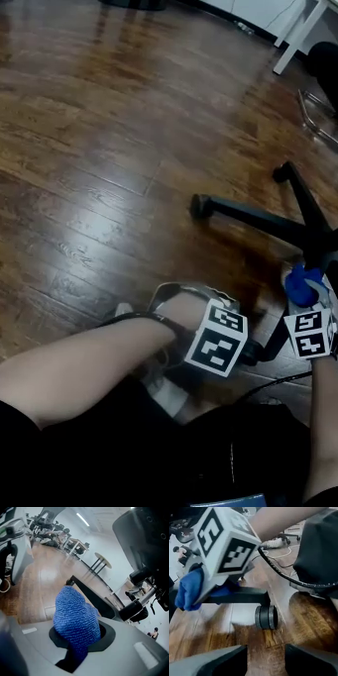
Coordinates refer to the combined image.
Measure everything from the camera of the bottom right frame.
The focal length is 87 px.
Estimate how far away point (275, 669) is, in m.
0.15
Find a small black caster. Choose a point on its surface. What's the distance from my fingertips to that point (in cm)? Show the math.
Where the fingertips would meet: at (272, 643), depth ≈ 11.0 cm
Small black caster: at (267, 616), depth ≈ 19.1 cm
Ahead = object depth − fingertip depth = 19.1 − 11.0 = 8.1 cm
Right of the fingertips ≈ -0.7 cm
Down from the fingertips ≈ -2.4 cm
Straight-line distance = √(ahead² + right² + down²) = √(8.1² + (-0.7)² + (-2.4)²) = 8.5 cm
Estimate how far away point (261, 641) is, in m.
0.20
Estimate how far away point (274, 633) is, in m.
0.21
